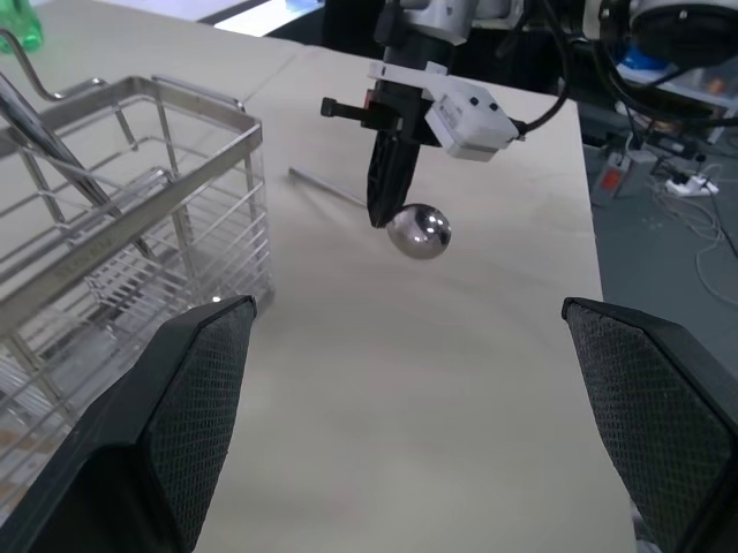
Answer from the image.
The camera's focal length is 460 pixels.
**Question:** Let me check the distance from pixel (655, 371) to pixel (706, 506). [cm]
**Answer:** 1.9

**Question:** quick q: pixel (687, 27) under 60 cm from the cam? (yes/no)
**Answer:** Yes

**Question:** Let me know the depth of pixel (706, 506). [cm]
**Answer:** 6.0

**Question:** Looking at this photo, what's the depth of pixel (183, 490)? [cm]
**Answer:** 6.6

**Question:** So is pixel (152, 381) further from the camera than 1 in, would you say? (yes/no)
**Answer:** Yes

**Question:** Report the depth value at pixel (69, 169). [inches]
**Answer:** 8.0

